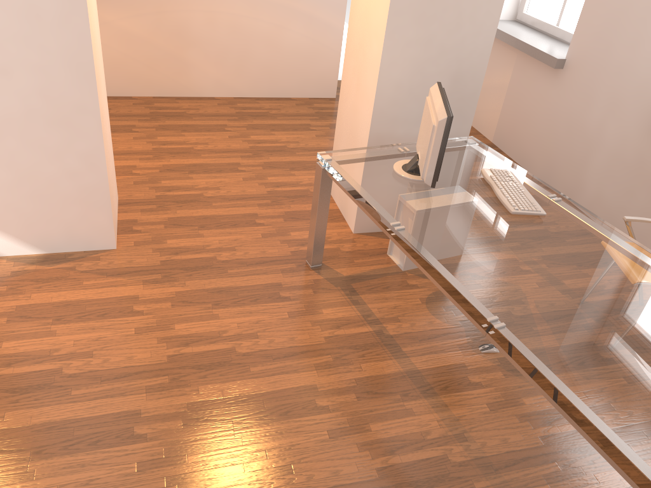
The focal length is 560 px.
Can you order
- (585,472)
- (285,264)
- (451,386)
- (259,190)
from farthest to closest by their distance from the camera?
1. (259,190)
2. (285,264)
3. (451,386)
4. (585,472)

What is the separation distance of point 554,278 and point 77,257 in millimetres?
2604

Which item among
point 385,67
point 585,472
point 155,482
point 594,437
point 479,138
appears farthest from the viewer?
point 479,138

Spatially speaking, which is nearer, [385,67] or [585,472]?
[585,472]

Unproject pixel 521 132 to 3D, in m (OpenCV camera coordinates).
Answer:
(1.77, -1.01, 5.09)

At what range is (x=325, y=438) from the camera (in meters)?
2.45

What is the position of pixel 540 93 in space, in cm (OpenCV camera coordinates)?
(184, -129, 481)

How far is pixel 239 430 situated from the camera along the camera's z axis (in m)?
2.44

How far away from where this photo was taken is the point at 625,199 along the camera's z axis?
4014 millimetres

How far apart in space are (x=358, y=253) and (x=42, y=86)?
2.03 m

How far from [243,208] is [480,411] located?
6.99 feet

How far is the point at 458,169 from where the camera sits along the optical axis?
10.3 ft

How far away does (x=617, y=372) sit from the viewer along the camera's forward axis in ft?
6.24

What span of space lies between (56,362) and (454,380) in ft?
6.30

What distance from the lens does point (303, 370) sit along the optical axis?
2767mm

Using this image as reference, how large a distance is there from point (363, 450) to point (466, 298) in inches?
32.2

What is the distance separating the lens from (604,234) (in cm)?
268

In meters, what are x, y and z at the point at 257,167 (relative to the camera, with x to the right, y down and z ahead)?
(-0.55, -0.62, 4.55)

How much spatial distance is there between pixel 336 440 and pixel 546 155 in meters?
3.38

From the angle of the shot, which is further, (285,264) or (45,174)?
(285,264)

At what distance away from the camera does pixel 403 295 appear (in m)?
3.35

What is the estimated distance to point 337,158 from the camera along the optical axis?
3075mm
